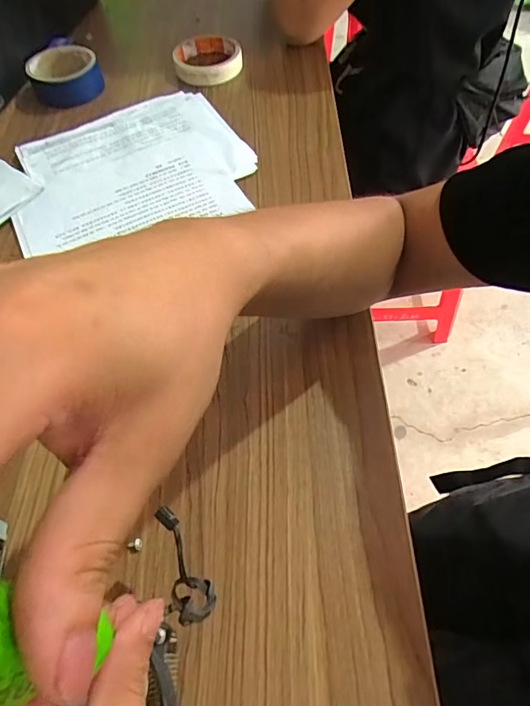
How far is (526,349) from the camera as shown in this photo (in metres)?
1.197

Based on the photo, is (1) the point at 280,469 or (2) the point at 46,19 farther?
(2) the point at 46,19

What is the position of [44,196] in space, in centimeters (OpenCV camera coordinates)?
(-22.6, -16.0, 48.7)

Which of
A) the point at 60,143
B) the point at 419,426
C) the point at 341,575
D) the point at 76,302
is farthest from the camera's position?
the point at 419,426

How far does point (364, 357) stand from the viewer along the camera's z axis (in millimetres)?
379

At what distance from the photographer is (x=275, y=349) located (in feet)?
1.281

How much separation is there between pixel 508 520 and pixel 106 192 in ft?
1.619

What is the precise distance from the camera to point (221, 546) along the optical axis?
30.9 cm

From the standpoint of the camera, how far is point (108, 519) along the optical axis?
0.374ft

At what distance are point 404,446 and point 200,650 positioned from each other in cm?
89.0

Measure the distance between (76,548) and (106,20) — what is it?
2.789 feet

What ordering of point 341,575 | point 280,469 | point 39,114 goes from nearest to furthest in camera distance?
point 341,575 < point 280,469 < point 39,114

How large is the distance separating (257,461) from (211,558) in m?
0.071

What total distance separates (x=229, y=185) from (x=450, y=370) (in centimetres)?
88.2

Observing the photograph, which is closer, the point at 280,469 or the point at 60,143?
the point at 280,469

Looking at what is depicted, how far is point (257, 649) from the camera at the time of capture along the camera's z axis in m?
0.275

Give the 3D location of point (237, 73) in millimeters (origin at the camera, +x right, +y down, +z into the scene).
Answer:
(-35, -356, 608)

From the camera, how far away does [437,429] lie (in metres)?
1.104

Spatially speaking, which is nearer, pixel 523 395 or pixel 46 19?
pixel 46 19

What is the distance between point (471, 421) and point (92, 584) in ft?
3.728

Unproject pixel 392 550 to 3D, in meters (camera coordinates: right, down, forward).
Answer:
(0.079, 0.123, 0.298)

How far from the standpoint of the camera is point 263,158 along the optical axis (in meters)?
0.512

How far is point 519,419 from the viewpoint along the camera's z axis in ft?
3.633
